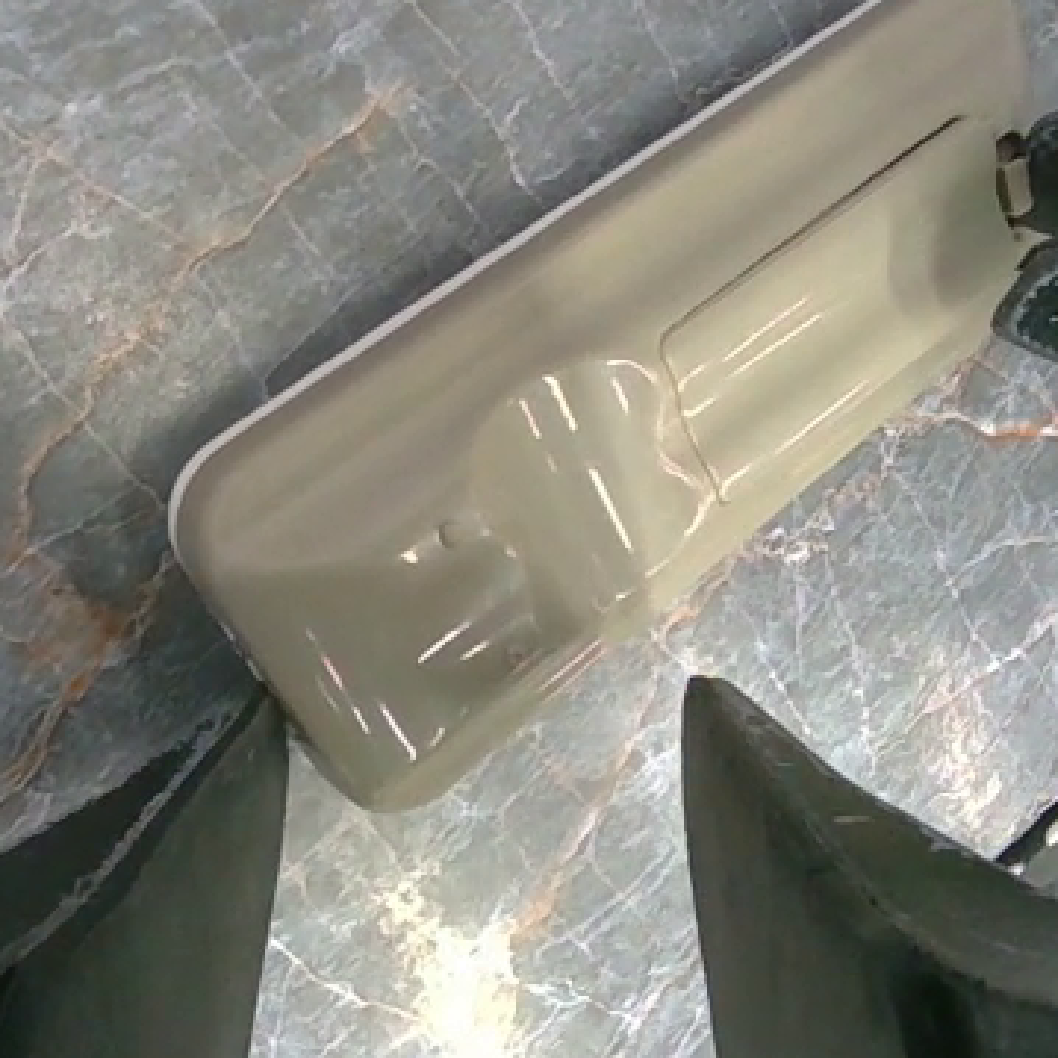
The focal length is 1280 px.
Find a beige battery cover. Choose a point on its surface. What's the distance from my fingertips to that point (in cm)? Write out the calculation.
Where the fingertips would meet: pixel (475, 712), depth ≈ 14.9 cm
Beige battery cover: pixel (475, 502), depth ≈ 13.7 cm
Forward = object depth − fingertip depth = 13.7 − 14.9 = -1.2 cm
Right of the fingertips ≈ 0.0 cm
Down from the fingertips ≈ -2.4 cm
Straight-line distance = √(forward² + right² + down²) = √((-1.2)² + 0.0² + (-2.4)²) = 2.7 cm
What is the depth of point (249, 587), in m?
0.13
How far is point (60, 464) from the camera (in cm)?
13.3
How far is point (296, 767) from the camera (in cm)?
15.7
